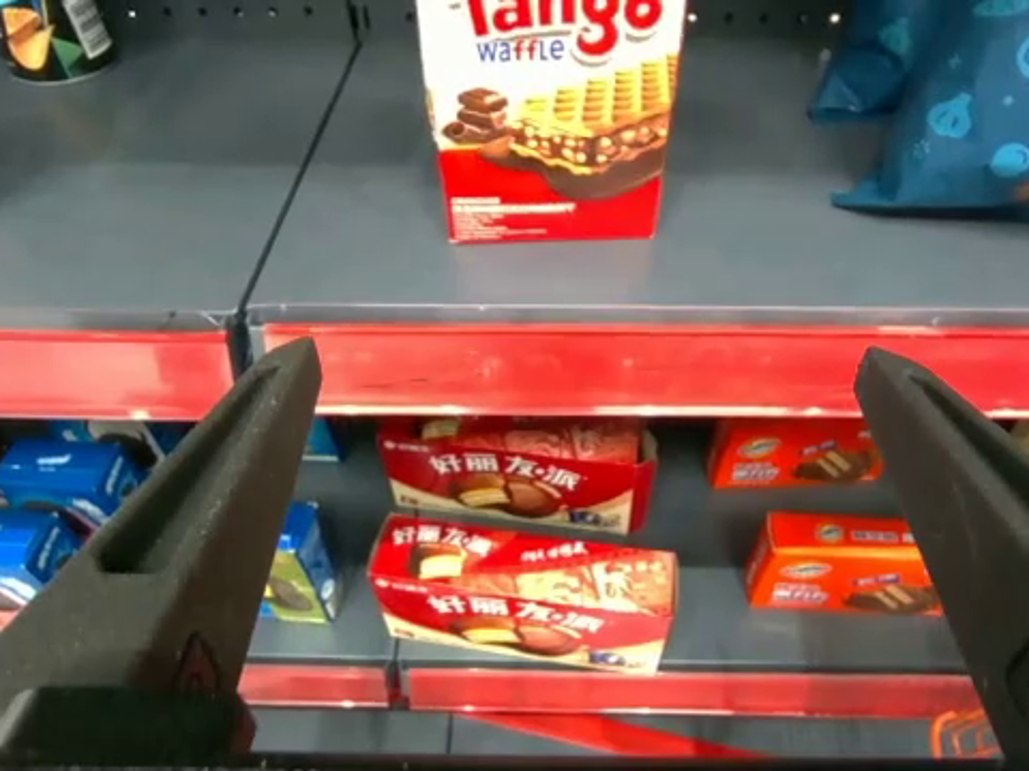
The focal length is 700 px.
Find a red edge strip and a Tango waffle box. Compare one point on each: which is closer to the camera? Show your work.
Red edge strip: at (777, 694), depth ≈ 61.4 cm
Tango waffle box: at (562, 600), depth ≈ 52.5 cm
Comparison: 52.5 < 61.4
Closer to the camera: Tango waffle box
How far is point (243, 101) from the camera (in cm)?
41.9
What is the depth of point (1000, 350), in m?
0.293
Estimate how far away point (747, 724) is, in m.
0.640
